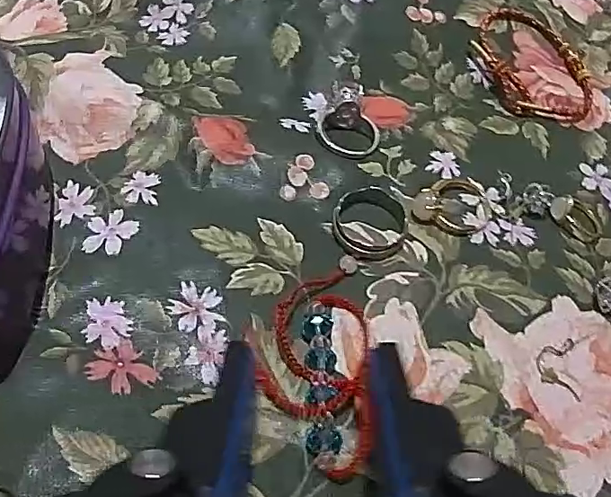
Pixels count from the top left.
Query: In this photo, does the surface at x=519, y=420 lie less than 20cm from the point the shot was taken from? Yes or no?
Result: Yes
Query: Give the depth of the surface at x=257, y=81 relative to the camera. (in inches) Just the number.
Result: 7.5
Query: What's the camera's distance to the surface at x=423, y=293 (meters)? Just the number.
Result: 0.148
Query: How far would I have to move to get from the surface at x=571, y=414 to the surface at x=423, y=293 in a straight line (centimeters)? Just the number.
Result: 5.3
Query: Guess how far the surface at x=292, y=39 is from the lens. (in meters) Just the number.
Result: 0.198
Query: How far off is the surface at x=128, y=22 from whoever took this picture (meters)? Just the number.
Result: 0.201
